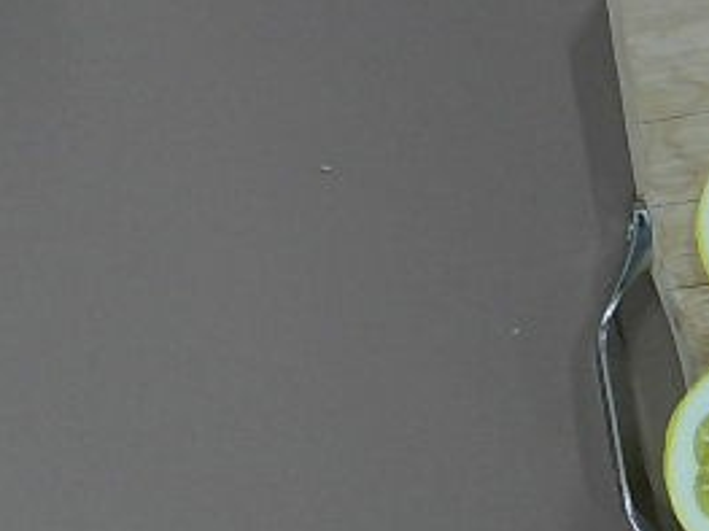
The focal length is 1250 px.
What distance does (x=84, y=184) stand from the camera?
350 millimetres

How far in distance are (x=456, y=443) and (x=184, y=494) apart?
0.078 m

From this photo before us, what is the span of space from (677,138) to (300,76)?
0.336 feet

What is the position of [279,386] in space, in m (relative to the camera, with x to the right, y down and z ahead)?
(-0.021, 0.034, 0.350)

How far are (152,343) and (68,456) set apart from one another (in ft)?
0.132

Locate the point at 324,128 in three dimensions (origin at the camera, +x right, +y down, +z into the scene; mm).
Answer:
(-8, -38, 350)

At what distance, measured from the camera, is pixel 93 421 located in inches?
13.77

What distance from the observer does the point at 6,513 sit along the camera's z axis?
34.9cm

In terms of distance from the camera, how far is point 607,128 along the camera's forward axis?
0.350 metres

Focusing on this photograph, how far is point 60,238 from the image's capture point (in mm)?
350

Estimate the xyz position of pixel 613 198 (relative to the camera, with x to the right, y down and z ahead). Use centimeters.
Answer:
(7.1, -1.8, 34.9)

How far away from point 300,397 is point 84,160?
0.090 meters

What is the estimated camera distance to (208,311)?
0.350 meters

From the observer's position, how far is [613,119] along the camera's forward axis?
350 millimetres

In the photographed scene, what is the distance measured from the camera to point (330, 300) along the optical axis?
1.148 ft

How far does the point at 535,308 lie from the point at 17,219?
0.482 feet

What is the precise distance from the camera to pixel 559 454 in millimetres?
349

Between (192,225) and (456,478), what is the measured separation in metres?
0.102
